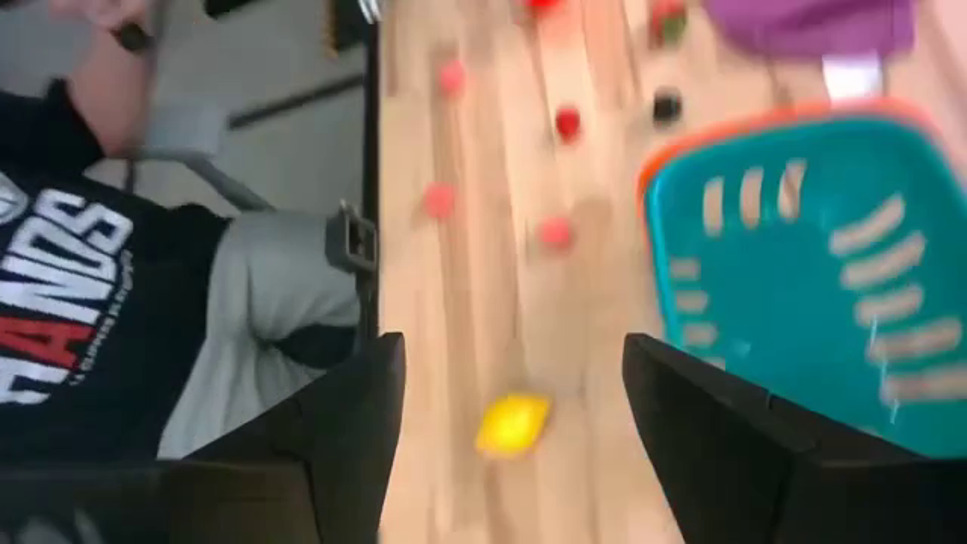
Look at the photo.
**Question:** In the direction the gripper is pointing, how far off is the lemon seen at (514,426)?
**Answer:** 20.9 centimeters

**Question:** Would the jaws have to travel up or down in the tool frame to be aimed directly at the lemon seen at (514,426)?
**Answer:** down

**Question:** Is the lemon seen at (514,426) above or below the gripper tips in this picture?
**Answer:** below

